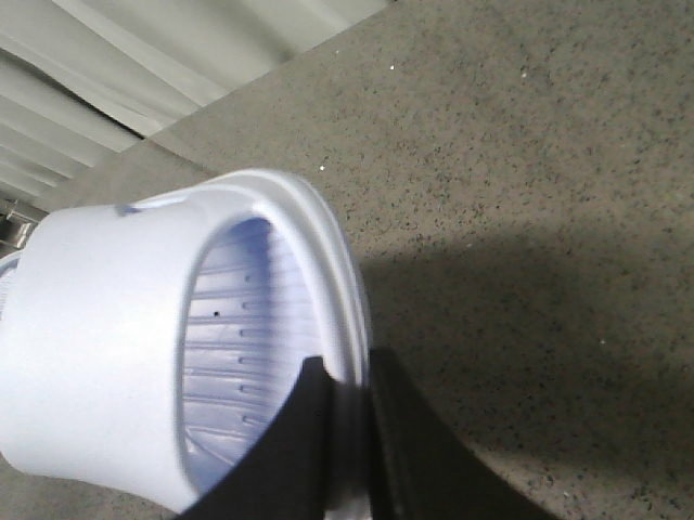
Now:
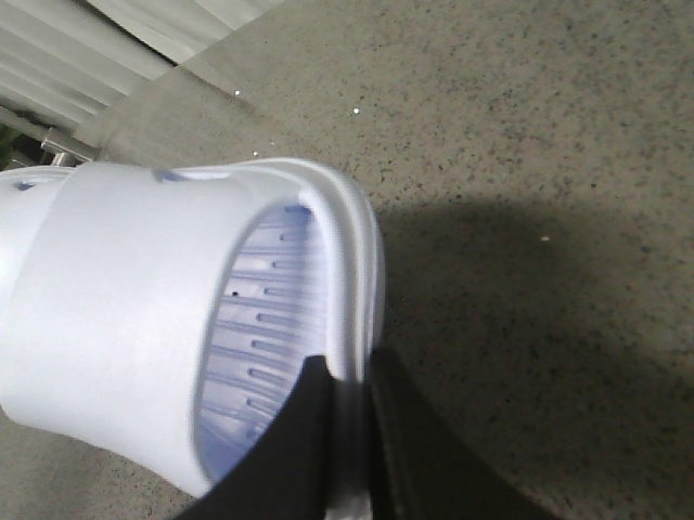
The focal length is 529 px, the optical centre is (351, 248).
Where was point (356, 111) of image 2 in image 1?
[322, 168]
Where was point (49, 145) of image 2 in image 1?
[16, 217]
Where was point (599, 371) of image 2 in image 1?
[509, 325]
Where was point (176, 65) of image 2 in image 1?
[143, 138]
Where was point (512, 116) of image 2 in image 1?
[441, 165]
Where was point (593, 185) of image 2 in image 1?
[498, 207]
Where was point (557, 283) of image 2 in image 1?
[480, 273]
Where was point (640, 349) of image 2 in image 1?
[533, 306]
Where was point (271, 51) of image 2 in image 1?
[241, 124]
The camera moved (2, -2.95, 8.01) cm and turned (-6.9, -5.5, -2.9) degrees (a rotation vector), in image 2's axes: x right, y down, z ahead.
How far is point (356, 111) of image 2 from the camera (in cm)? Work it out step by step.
In image 1: (322, 168)
Lens distortion: small
Without the rotation = (322, 168) rotated by (6.9, 5.5, 2.9) degrees = (379, 101)
Parallax in x = 379 - 356 = 23 px
Pixels from centre = 379 - 351 = 28 px
Depth = (focal length * move right - pixels from centre * move ahead) / parallax = (529 * 2 - 28 * 8.01) / 23 = (1058 - 224.28) / 23 = 833.72 / 23 = 36.2 cm
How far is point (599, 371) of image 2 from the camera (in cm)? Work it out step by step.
In image 1: (509, 325)
Lens distortion: small
Without the rotation = (509, 325) rotated by (6.9, 5.5, 2.9) degrees = (561, 272)
Parallax in y = 272 - 371 = -99 px
Pixels from centre = 272 - 248 = 24 px
Depth = (focal length * move down - pixels from centre * move ahead) / parallax = (529 * (-2.95) - 24 * 8.01) / (-99) = (-1560.55 - 192.24) / (-99) = -1752.79 / (-99) = 17.7 cm
